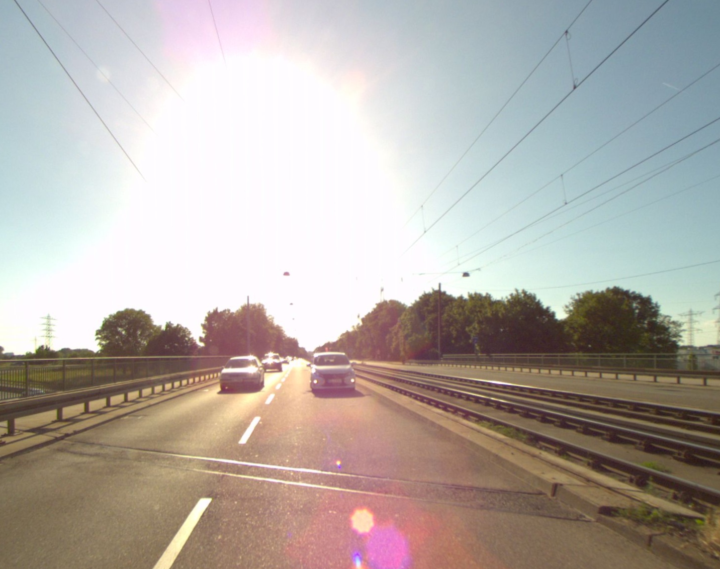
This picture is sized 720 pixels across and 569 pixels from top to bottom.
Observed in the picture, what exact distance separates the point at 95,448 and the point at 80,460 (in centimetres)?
82

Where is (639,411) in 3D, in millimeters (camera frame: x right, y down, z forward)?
(6564, 3067, 11242)

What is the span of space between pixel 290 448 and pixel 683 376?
20.5 m

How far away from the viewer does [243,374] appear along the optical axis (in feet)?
60.1

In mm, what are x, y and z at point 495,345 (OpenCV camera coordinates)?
(15312, 7216, 54050)

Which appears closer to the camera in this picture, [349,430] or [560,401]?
[349,430]

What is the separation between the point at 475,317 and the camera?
193ft

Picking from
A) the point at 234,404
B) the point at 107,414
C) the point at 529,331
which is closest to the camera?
the point at 107,414

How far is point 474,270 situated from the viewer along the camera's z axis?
120ft

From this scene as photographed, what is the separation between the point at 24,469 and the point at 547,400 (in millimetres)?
11881

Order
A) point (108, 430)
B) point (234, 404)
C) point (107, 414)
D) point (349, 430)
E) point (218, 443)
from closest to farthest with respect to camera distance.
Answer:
point (218, 443), point (349, 430), point (108, 430), point (107, 414), point (234, 404)

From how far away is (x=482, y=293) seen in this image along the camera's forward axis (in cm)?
7149

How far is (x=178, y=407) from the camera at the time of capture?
1344 centimetres

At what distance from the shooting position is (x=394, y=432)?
8544mm

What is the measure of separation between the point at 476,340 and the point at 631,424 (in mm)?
45841

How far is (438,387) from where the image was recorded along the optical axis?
1866cm

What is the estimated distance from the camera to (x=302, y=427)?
939 centimetres

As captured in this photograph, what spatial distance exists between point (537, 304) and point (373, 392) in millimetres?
48685

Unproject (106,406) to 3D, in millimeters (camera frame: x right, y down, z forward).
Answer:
(-7797, 3655, 12705)

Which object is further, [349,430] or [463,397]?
[463,397]

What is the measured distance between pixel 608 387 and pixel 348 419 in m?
15.0

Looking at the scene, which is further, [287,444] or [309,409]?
[309,409]

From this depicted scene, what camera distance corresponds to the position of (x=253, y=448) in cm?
741
